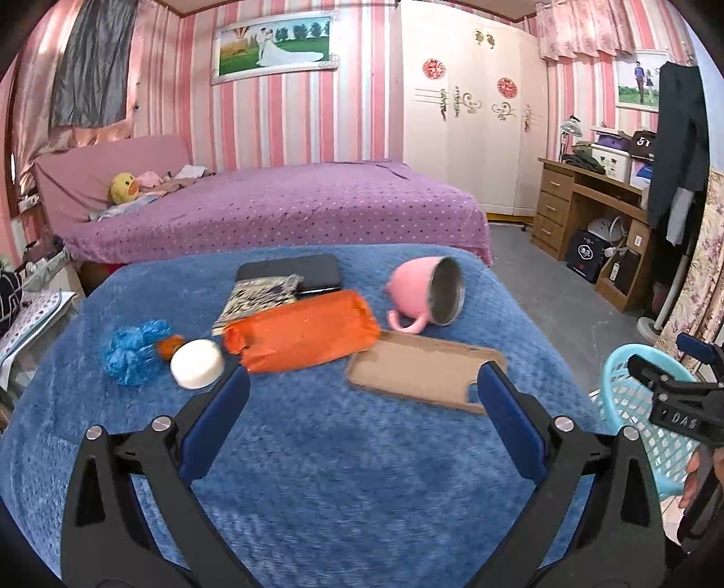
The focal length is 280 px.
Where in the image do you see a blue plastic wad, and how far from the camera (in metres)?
(134,346), 0.214 metres

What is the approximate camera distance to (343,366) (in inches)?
10.36

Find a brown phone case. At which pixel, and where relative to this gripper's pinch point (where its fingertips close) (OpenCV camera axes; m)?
(426,369), offset (0.061, 0.043, 0.124)

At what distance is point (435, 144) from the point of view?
6.908 feet

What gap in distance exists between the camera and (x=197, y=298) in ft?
1.164

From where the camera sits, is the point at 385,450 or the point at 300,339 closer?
the point at 385,450

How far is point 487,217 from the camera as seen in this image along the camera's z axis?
245.3 centimetres

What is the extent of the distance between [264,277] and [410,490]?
29.3 cm

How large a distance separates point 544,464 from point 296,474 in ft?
0.564

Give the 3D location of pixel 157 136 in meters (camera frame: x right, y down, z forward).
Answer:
(-1.916, -1.421, 1.801)

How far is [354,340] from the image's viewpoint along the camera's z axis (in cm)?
27.2

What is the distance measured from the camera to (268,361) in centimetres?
24.9

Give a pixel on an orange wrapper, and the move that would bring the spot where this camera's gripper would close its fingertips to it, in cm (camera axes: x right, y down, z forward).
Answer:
[303, 335], offset (-5.5, 1.0, 13.1)

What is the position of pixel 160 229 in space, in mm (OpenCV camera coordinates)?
(-813, -235, 902)

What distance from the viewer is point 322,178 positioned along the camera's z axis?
1.375m

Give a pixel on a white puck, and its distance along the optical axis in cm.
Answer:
[198,364], 23.6 cm

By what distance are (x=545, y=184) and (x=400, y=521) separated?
2.366m

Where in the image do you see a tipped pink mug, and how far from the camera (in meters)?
[428,296], 0.280 meters

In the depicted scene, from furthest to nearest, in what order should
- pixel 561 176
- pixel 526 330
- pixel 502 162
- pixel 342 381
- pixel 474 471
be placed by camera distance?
1. pixel 502 162
2. pixel 561 176
3. pixel 526 330
4. pixel 342 381
5. pixel 474 471

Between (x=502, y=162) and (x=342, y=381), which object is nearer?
(x=342, y=381)

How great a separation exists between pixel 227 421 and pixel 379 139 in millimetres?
2976

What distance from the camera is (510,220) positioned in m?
2.473
